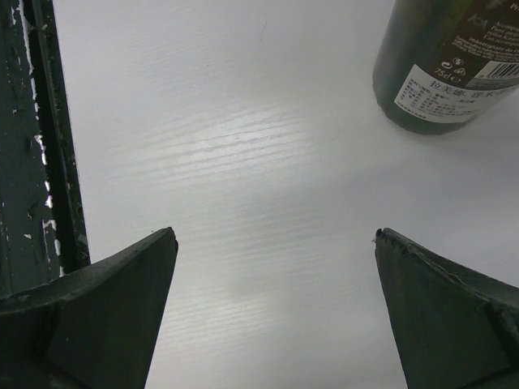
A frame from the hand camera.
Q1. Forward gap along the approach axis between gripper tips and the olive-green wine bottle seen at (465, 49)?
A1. Approximately 1.6 inches.

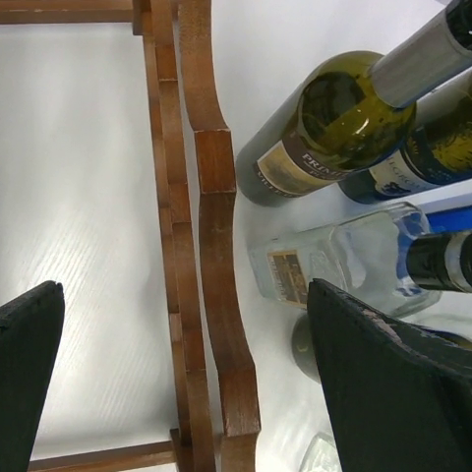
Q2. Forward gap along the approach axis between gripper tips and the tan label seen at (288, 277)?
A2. Approximately 4.3 inches.

